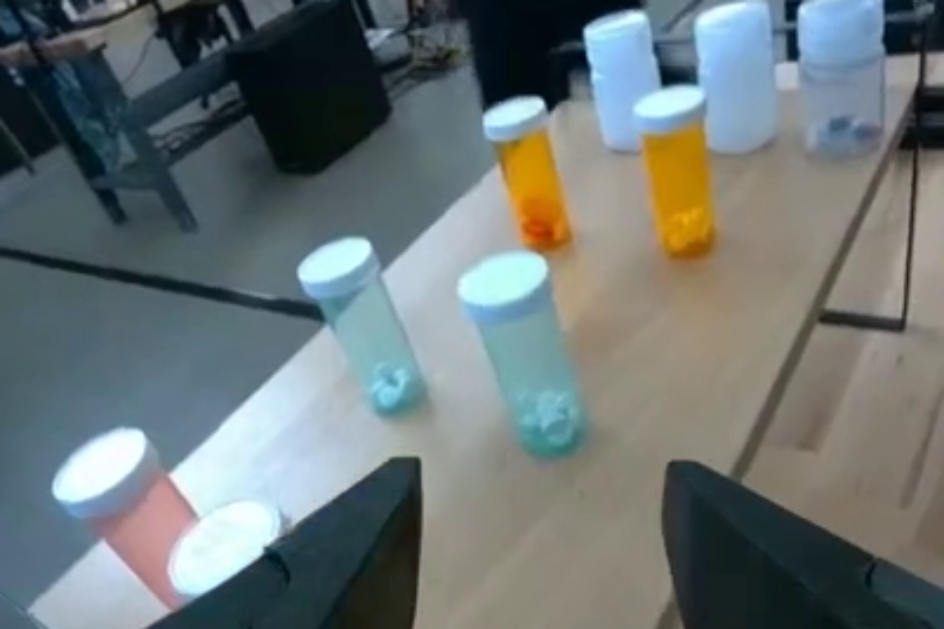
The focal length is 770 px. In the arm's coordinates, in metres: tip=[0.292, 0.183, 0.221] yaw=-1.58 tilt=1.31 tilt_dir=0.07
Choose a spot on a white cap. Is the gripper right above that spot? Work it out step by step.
White cap: pixel (507, 283)
Spot straight below the gripper: below the picture
Offset right in the picture ≈ -0.012 m
Offset up in the picture ≈ 0.107 m
Picture right, in the arm's axes = (cos(yaw), sin(yaw)) = (cos(-1.58), sin(-1.58)) = (-0.009, -1.000)
Picture up, in the arm's axes = (-sin(yaw), cos(yaw)) = (1.000, -0.009)
Move = offset right × picture right + offset up × picture up = -0.012 × (-0.009, -1.000) + 0.107 × (1.000, -0.009) = (0.107, 0.011) m
New position = tip + move = (0.292, 0.183) + (0.107, 0.011) = (0.399, 0.194) m
Distance to move = √(0.107² + 0.011²) = 0.108 m
Lined up (within 0.02 m)? 0.108 ≥ 0.02, so no
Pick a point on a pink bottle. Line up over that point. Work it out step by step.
Pink bottle: pixel (114, 486)
Spot straight below the gripper: below the picture
Offset right in the picture ≈ -0.117 m
Offset up in the picture ≈ 0.059 m
Picture right, in the arm's axes = (cos(yaw), sin(yaw)) = (cos(-1.58), sin(-1.58)) = (-0.009, -1.000)
Picture up, in the arm's axes = (-sin(yaw), cos(yaw)) = (1.000, -0.009)
Move = offset right × picture right + offset up × picture up = -0.117 × (-0.009, -1.000) + 0.059 × (1.000, -0.009) = (0.060, 0.116) m
New position = tip + move = (0.292, 0.183) + (0.060, 0.116) = (0.352, 0.299) m
Distance to move = √(0.060² + 0.116²) = 0.131 m
Lined up already (within 0.02 m)? 0.131 ≥ 0.02, so no
